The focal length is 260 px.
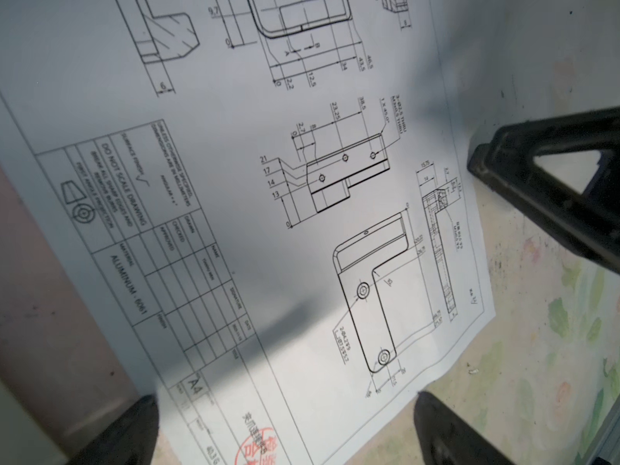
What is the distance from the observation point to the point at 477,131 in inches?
7.08

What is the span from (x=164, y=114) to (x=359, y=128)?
85 millimetres

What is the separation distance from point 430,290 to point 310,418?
9.9 centimetres

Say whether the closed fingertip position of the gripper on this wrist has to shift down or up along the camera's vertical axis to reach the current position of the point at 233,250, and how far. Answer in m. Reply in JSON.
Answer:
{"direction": "up", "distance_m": 0.050}

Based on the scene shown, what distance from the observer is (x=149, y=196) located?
3.33 inches

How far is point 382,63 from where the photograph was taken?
0.449 ft

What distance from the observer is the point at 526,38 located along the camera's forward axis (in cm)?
20.2

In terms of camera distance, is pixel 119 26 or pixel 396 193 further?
pixel 396 193

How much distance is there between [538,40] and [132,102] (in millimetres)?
266

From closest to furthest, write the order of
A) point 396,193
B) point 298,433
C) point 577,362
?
point 298,433 → point 396,193 → point 577,362

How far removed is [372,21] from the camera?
5.22 inches

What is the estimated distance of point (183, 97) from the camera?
0.090 meters

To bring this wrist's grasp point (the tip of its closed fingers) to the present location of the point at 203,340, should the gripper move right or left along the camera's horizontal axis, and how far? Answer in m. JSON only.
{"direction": "left", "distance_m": 0.031}

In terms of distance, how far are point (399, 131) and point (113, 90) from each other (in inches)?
4.99

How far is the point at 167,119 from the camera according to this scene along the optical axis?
0.087 meters

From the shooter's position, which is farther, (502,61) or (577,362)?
(577,362)

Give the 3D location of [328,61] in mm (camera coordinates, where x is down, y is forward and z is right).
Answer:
(-69, 121, 7)

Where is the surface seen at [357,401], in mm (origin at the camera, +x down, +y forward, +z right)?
(85, 137, 25)

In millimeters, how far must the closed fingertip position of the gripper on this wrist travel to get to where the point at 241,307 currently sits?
36

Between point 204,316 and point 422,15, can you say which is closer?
point 204,316

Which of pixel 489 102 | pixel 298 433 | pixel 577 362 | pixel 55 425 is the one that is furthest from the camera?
pixel 577 362

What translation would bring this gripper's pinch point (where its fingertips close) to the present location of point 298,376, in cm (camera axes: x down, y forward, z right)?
(0.5, 2.7, 0.4)

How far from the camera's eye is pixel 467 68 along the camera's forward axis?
17.1cm

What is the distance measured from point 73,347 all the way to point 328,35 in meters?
0.148

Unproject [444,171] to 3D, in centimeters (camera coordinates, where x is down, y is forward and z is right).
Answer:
(-3.3, 16.6, 7.9)

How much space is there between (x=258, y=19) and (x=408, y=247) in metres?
0.123

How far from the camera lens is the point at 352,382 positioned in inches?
5.29
